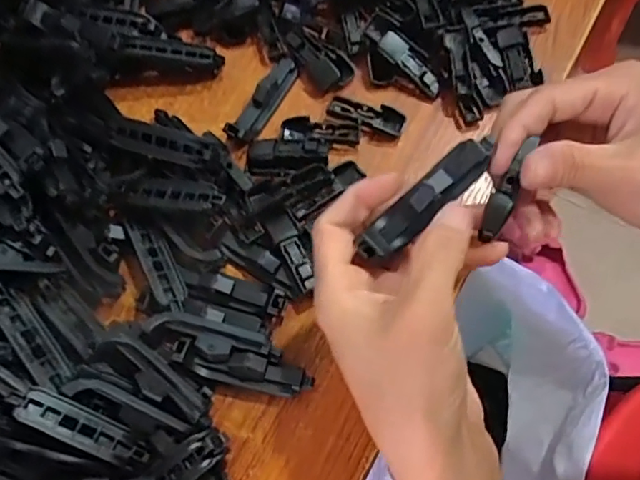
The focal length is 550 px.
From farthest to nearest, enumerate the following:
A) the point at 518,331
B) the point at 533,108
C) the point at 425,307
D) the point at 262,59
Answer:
the point at 518,331 > the point at 262,59 > the point at 533,108 > the point at 425,307

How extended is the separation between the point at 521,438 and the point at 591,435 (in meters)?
0.12

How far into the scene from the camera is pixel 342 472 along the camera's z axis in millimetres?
281

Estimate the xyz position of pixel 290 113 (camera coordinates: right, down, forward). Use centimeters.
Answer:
(-1.9, -8.4, 36.4)

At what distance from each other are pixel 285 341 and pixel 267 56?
19.7cm

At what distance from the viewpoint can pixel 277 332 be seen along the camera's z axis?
31.2 cm

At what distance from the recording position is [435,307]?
0.20m

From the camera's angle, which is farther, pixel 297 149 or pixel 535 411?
pixel 535 411

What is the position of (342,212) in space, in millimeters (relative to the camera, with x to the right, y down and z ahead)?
(10, -12, 244)

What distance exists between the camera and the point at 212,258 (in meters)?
0.31

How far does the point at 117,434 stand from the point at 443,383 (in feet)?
0.57

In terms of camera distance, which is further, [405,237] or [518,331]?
[518,331]

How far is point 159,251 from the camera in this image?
323 mm

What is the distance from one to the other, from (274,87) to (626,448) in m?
0.41

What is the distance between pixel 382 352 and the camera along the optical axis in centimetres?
20.4

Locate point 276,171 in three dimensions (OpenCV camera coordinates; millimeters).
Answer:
(-27, -42, 340)

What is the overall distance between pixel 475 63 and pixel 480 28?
2.6 centimetres

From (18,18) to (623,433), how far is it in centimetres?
56.1

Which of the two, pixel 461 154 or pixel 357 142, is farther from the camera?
pixel 357 142

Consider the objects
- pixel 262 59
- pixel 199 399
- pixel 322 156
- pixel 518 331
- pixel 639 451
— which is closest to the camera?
pixel 199 399

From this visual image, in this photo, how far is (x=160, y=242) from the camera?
0.32 meters

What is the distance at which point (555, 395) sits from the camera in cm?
55.0

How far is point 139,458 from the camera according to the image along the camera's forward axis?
27.6 centimetres
